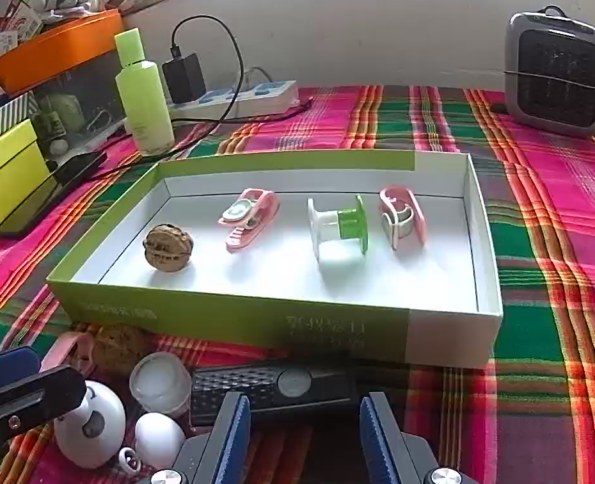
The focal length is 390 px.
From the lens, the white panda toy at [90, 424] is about 141 millimeters away.
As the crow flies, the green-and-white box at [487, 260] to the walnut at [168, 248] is 179 millimeters.
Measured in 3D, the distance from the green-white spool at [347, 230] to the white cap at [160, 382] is 126 millimeters.
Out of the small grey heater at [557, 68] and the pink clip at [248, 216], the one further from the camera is the small grey heater.
